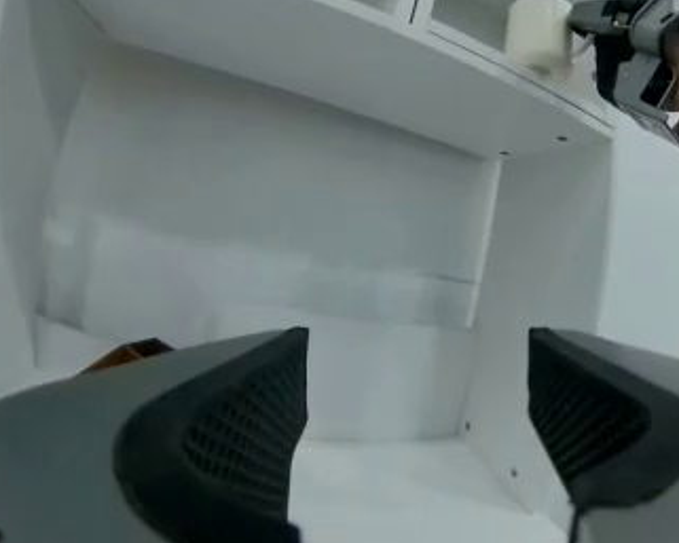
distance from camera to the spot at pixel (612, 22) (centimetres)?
15.7cm
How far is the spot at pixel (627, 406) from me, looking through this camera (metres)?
0.046m
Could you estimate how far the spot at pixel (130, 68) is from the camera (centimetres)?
40.3cm
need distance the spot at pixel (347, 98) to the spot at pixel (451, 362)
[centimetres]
44.9cm
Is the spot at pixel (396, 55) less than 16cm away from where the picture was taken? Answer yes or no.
no
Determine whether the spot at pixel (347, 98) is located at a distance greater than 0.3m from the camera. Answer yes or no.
yes
